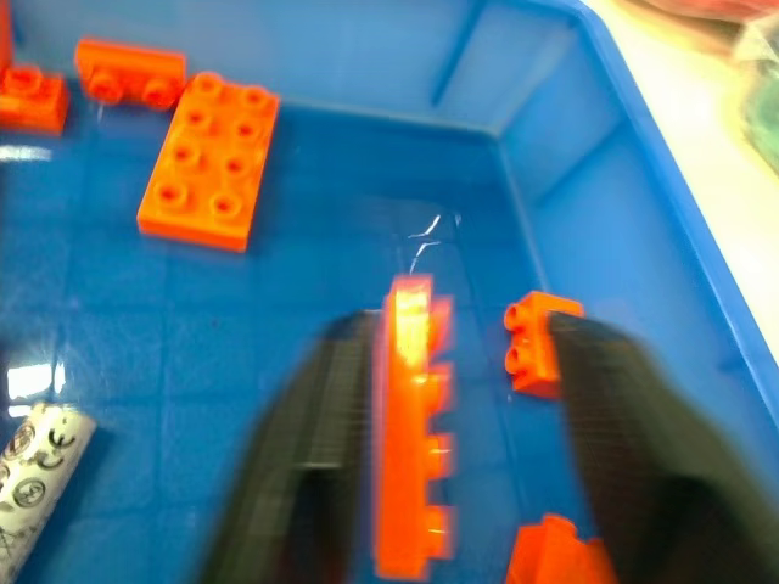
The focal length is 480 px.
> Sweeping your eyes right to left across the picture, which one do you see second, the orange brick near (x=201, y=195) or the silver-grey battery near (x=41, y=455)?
the silver-grey battery
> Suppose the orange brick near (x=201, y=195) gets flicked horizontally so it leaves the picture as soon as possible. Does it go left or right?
left
